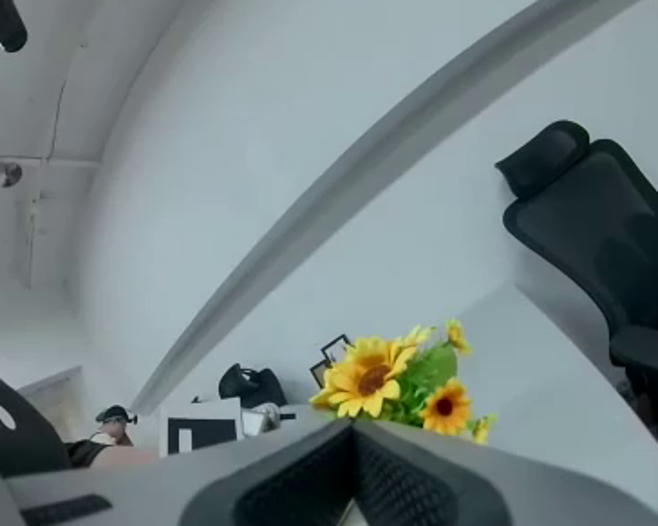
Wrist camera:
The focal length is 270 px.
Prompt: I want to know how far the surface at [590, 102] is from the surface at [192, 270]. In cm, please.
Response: 177.5

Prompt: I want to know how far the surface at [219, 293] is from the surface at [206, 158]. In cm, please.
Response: 61.9

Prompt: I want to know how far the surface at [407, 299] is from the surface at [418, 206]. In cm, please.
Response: 34.2

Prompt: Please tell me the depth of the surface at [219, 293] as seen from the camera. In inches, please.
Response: 49.9

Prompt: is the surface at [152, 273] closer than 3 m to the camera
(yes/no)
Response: yes

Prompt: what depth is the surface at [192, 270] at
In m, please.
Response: 1.288

